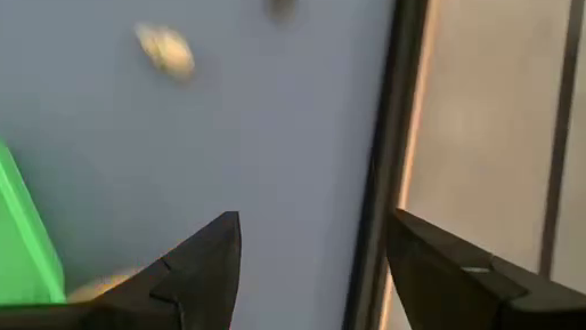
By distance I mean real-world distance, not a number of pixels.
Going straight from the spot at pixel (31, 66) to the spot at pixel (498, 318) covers 25.8cm.
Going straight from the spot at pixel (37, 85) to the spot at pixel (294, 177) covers 17.2cm.
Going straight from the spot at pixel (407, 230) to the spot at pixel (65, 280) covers 21.5cm.
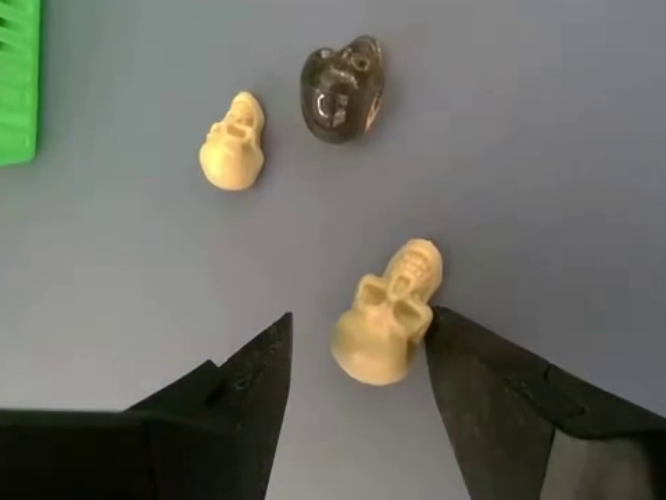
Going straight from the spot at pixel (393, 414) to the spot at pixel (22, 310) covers 14.5cm.
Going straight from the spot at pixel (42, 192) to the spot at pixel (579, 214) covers 16.6cm.
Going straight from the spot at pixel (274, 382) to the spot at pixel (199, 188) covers 7.6cm.
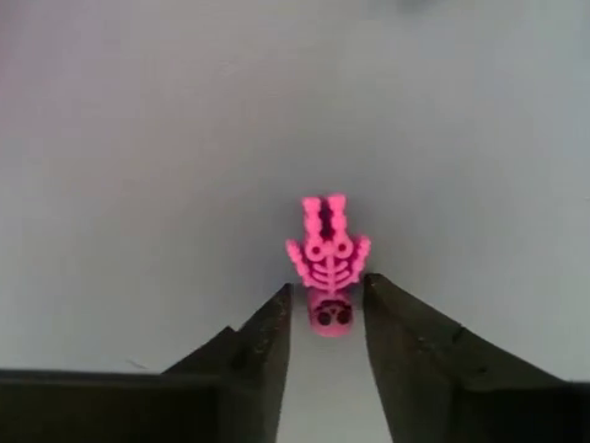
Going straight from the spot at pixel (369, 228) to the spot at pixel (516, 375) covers 5.2cm.
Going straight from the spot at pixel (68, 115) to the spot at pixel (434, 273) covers 10.1cm.
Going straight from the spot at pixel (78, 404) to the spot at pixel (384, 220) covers 8.2cm.
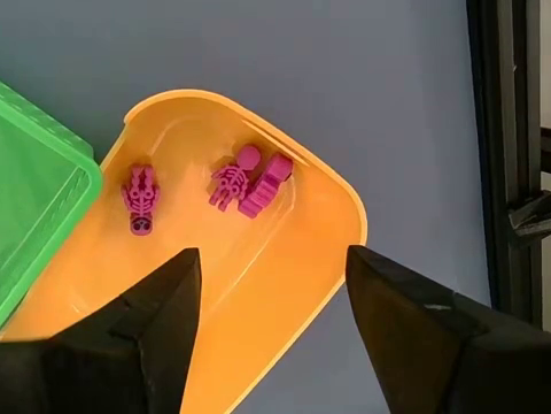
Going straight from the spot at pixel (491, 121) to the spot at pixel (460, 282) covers 10.2cm.
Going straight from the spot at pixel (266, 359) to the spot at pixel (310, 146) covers 10.4cm.
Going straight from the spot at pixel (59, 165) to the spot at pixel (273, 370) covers 17.9cm.
